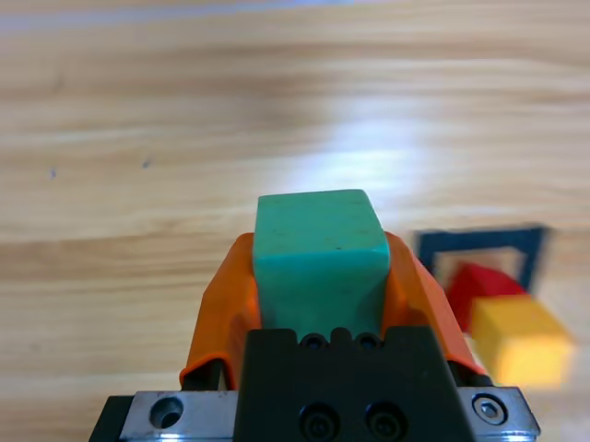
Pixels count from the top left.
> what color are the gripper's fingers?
Orange
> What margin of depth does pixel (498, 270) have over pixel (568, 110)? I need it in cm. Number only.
5.1
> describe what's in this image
A gripper with orange fingers holds a green block above a wooden surface, with a blurry blue square frame, a red block and a yellow block off to the right.
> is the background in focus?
No, the table and the objects on it are blurry.
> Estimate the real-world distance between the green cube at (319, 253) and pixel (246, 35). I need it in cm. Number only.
17.2
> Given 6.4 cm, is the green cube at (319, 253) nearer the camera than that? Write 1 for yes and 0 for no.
0
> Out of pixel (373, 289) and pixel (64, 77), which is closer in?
pixel (373, 289)
